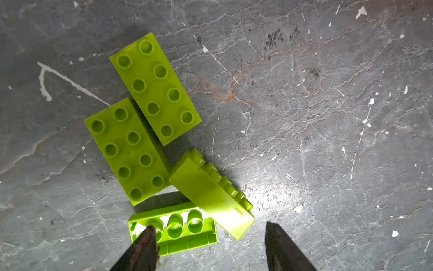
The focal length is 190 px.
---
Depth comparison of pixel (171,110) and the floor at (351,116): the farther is the floor at (351,116).
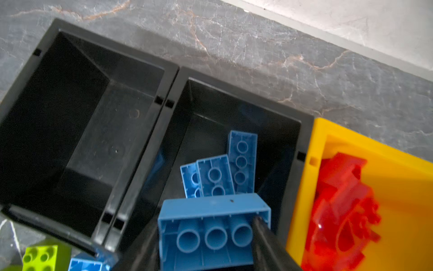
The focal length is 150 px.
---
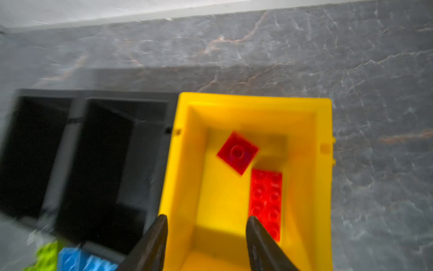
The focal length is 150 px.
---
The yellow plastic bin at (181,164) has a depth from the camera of 13.0 centimetres.
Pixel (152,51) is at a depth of 26.2 centimetres.
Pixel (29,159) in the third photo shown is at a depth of 21.3 centimetres.
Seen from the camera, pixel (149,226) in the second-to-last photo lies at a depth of 7.8 centimetres.
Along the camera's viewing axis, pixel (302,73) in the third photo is 19.3 centimetres out.
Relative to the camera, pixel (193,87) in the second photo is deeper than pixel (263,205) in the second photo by 4.6 centimetres.
